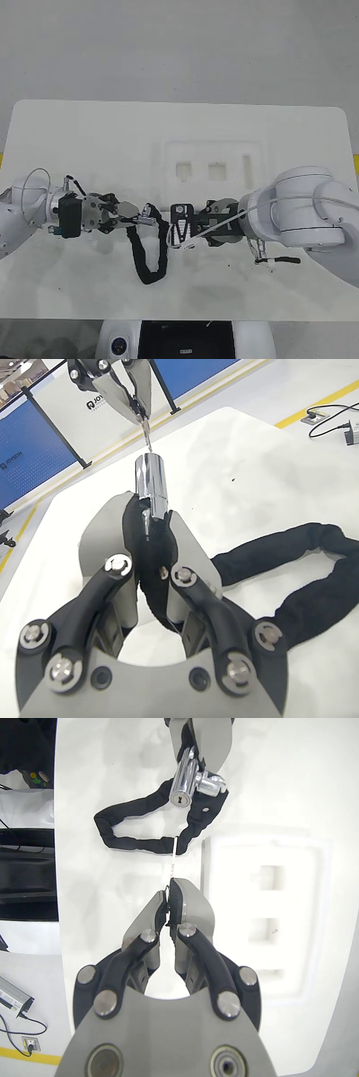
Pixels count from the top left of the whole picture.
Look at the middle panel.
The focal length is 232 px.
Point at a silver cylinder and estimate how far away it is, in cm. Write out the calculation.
Pixel: (151, 483)
Edges: (136, 488), (166, 484)
Apparent size = sqrt((166 - 136)^2 + (488 - 484)^2) = 30 px
Real size ≈ 1.7 cm
Distance = focal length * real size / apparent size = 232 * 1.7 / 30 = 13.1 cm
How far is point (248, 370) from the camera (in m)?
2.621
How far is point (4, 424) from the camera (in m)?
2.849
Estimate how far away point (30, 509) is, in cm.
320.9
